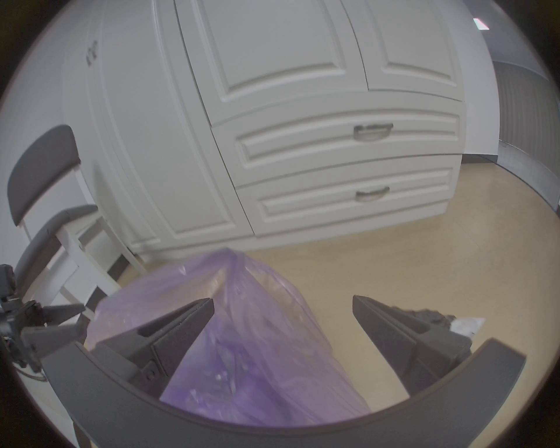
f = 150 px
> Determine whether the spot at pixel <332, 330> or the spot at pixel <316, 288> is closer to the camera.
The spot at pixel <332, 330>.
> Determine whether the spot at pixel <253, 93> or the spot at pixel <154, 214> is closer to the camera.
The spot at pixel <253, 93>.
> Determine whether the spot at pixel <296, 208> or the spot at pixel <228, 166> is closer to the camera.
The spot at pixel <228, 166>.
> Depth to the spot at pixel <348, 150>, please.
346 mm.
> Work out how far the spot at pixel <316, 288> is from the spot at pixel <348, 150>.
376 mm.
